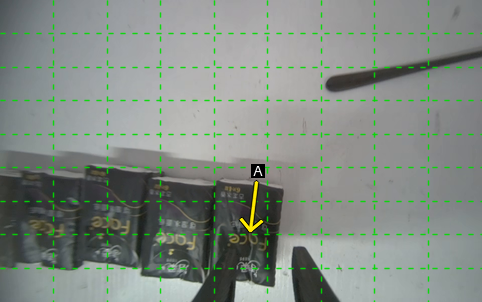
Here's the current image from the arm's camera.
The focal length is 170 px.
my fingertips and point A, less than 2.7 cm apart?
Yes

